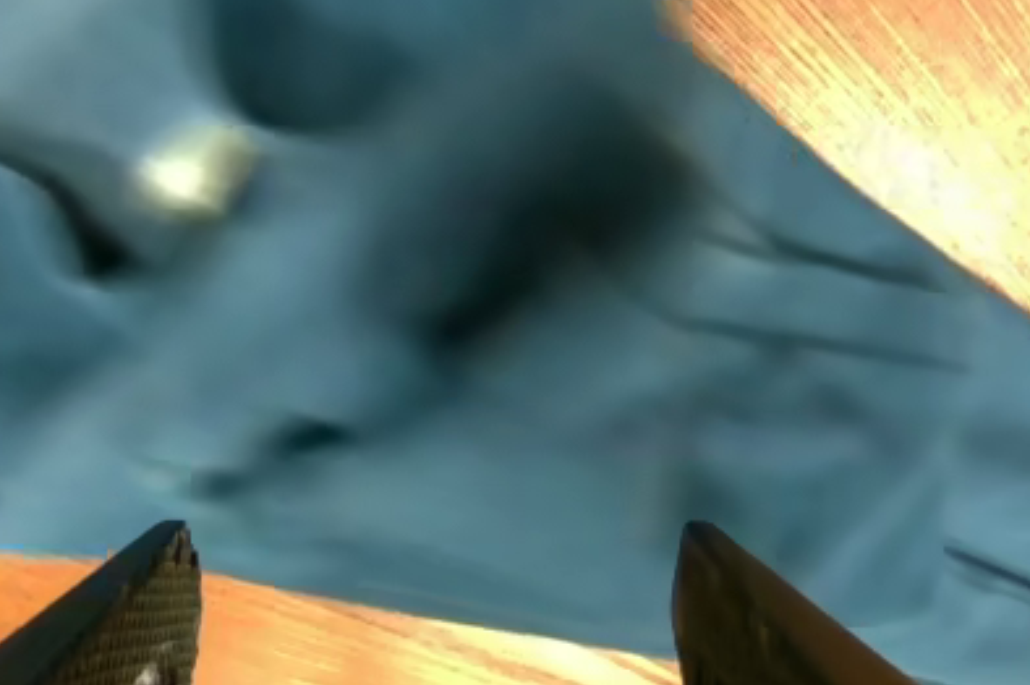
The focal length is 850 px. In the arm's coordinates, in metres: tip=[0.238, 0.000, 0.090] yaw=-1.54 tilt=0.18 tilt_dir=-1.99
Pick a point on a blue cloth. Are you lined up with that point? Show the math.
Blue cloth: pixel (390, 184)
Where the gripper would land: (360, 174)
Offset right in the picture ~ 0.006 m
Offset up in the picture ~ -0.002 m
Picture right, in the arm's axes = (cos(yaw), sin(yaw)) = (cos(-1.54), sin(-1.54)) = (0.031, -1.000)
Picture up, in the arm's axes = (-sin(yaw), cos(yaw)) = (1.000, 0.031)
Move = offset right * picture right + offset up * picture up = 0.006 * (0.031, -1.000) + (-0.002) * (1.000, 0.031) = (-0.002, -0.006) m
New position = tip + move = (0.238, 0.000) + (-0.002, -0.006) = (0.236, -0.006) m
Distance to move = sqrt((-0.002)**2 + (-0.006)**2) = 0.006 m
Lined up (within 0.02 m)? 0.006 < 0.02, so yes
